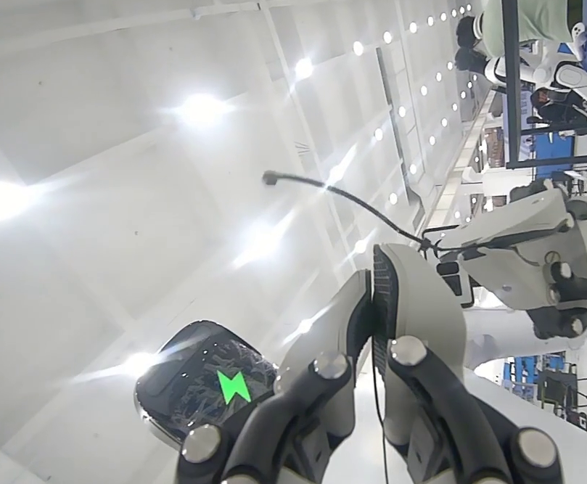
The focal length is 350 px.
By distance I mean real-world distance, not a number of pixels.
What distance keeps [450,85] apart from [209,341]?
835.6cm

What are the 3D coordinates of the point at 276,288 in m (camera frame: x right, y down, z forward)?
(-0.163, 0.568, 4.444)

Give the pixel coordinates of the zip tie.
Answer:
(352, 199)

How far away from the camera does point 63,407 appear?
10.630 feet

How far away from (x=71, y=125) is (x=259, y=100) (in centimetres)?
200.8

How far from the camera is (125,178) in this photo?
11.846 ft

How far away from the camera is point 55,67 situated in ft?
11.09

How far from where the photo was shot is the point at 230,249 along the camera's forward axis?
13.627ft

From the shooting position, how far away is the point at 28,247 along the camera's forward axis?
3190mm

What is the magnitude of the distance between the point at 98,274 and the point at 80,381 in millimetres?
979

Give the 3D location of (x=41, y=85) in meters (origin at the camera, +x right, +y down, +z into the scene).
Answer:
(-2.154, -1.345, 3.316)

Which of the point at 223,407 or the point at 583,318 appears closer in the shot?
the point at 583,318

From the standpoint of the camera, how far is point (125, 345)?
3544 millimetres

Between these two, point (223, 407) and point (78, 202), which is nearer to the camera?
point (223, 407)

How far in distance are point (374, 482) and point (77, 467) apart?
4.01m

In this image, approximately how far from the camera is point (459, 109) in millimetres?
7125

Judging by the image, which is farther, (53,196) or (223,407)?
(53,196)

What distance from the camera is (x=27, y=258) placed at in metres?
3.18
